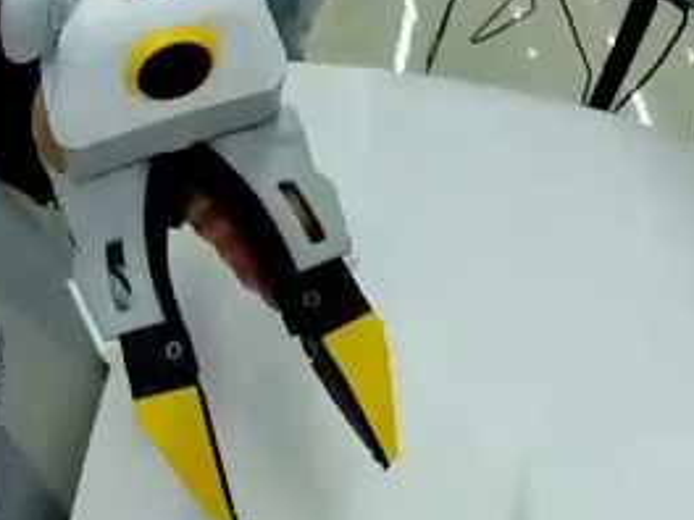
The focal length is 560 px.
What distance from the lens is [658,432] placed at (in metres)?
0.296

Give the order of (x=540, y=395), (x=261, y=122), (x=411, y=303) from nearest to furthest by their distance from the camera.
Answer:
(x=261, y=122) < (x=540, y=395) < (x=411, y=303)

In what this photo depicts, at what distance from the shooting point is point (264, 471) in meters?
0.269

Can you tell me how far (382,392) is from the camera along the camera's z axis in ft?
0.572

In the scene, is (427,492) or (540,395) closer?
(427,492)

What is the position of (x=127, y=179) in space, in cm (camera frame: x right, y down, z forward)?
(-7.1, -2.9, 17.4)

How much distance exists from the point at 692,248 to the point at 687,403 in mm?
150

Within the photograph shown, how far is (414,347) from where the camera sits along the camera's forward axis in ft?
1.054

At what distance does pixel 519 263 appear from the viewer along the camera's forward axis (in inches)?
14.49

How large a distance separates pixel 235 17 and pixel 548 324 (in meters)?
0.276

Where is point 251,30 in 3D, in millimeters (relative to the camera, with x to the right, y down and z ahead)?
(-25, -65, 144)

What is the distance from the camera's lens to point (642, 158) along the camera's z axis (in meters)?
0.463

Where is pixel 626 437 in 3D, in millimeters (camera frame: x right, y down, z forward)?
(170, 97, 293)

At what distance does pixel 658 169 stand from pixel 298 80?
33.3cm

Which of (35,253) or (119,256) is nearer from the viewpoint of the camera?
(119,256)

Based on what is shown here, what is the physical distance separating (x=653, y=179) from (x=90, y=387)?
1.569 ft

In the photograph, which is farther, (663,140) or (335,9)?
(335,9)

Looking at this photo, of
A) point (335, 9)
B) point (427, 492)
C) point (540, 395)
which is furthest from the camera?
point (335, 9)

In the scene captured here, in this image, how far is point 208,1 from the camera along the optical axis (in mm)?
130

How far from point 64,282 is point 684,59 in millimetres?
2877

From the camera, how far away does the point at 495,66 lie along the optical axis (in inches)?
74.08

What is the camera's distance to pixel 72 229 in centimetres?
16.6

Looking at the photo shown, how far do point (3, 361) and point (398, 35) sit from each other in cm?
202.2
